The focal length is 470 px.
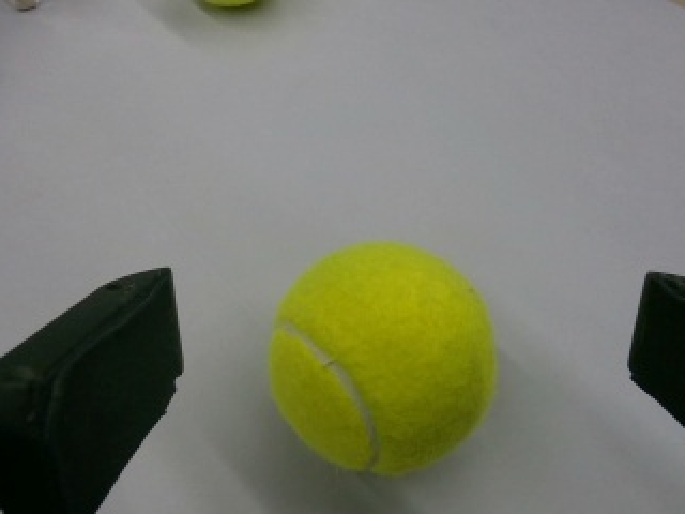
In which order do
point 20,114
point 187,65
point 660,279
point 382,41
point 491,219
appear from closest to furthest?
point 660,279 → point 491,219 → point 20,114 → point 187,65 → point 382,41

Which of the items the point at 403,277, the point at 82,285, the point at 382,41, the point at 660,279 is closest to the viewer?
the point at 660,279

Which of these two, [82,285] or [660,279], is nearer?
[660,279]

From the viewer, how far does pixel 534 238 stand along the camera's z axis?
0.203 metres

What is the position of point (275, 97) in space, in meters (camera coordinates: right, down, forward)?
(-0.035, -0.084, 0.246)

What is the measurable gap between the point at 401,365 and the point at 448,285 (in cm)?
2.5

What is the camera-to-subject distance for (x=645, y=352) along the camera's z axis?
83mm

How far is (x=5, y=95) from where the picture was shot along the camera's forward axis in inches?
9.35

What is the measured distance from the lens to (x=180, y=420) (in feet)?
0.514

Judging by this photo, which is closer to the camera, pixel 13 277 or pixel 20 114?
pixel 13 277

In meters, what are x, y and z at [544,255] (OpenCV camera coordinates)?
(0.089, 0.000, 0.199)

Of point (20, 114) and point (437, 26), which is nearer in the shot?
point (20, 114)

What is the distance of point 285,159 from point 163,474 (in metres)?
0.140

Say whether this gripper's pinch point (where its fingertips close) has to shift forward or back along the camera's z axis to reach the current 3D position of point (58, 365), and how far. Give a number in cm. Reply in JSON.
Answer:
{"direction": "back", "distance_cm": 5.3}

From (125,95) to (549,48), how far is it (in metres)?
0.249

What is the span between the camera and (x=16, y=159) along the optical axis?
0.215m

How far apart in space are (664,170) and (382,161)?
0.147 metres

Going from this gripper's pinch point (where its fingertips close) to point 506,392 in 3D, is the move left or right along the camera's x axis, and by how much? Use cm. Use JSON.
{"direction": "right", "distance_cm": 4.5}

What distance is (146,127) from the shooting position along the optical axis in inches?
9.05

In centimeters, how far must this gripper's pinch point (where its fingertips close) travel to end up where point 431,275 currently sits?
1.1

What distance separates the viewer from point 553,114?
9.83 inches

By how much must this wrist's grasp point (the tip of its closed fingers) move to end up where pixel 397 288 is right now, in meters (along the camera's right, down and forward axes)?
(-0.001, 0.001, 0.002)

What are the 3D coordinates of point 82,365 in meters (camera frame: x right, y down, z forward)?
(-0.034, 0.014, 0.062)

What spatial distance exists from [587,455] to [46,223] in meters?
0.226

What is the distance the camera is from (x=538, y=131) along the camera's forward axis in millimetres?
241

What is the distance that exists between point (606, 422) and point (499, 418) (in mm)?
39

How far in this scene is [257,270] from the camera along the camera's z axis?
0.189 m
